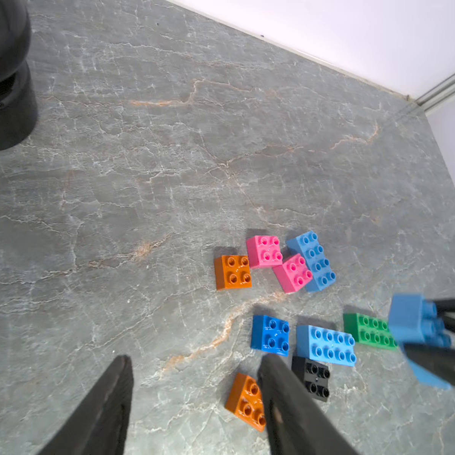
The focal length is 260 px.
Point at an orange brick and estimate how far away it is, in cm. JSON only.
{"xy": [230, 266], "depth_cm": 26.0}
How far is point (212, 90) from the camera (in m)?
0.363
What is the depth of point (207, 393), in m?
0.237
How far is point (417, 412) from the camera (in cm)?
32.4
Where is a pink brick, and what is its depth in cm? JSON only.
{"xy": [293, 275], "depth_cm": 29.2}
